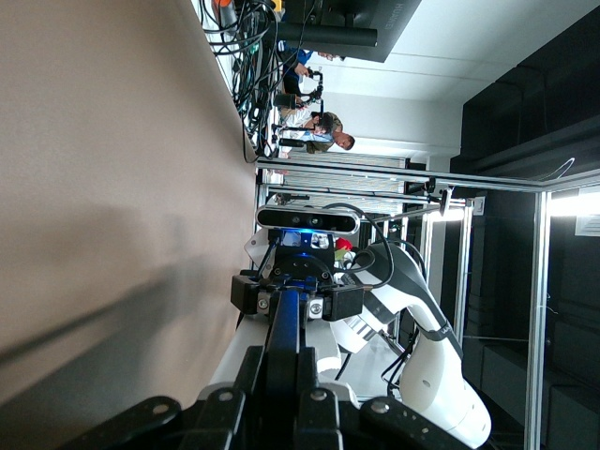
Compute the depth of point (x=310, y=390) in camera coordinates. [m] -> Point (x=310, y=390) sits about 0.120 m away.
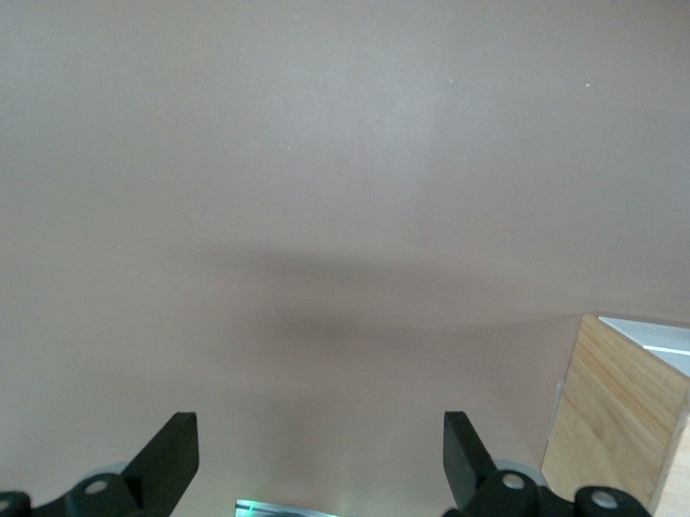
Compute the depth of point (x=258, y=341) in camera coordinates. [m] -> Point (x=258, y=341) sits about 0.591 m away.
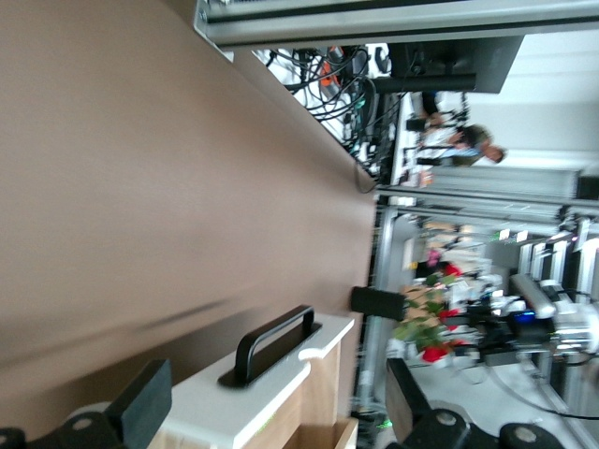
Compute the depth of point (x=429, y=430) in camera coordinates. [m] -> Point (x=429, y=430) sits about 0.099 m away.
